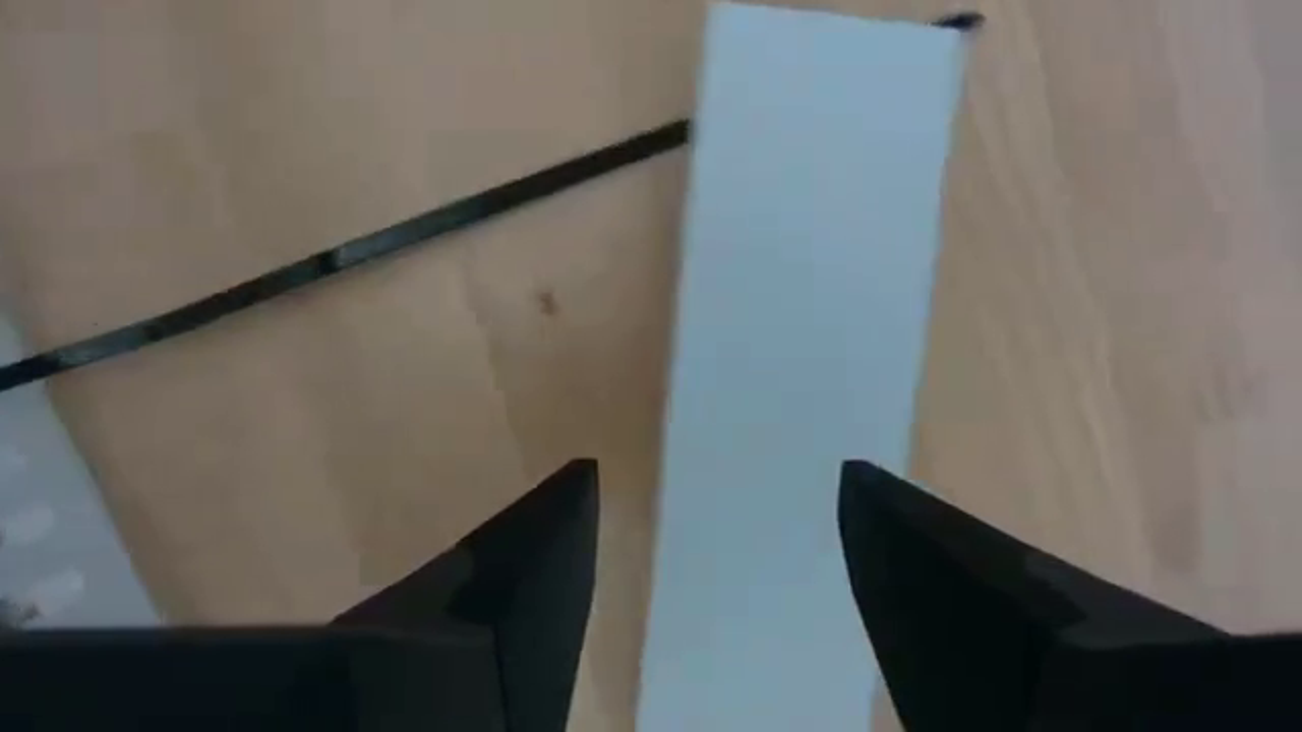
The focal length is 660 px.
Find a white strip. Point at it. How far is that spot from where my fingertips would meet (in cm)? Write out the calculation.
Where the fingertips would meet: pixel (726, 480), depth: about 10.9 cm
White strip: pixel (829, 90), depth: about 13.4 cm
Forward = object depth - fingertip depth = 13.4 - 10.9 = 2.5 cm
Right of the fingertips: about 2.3 cm
Down from the fingertips: about -7.5 cm
Distance = sqrt(forward^2 + right^2 + down^2) = sqrt(2.5^2 + 2.3^2 + (-7.5)^2) = 8.2 cm
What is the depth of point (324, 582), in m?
0.150
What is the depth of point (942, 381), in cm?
14.9
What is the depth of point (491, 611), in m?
0.059
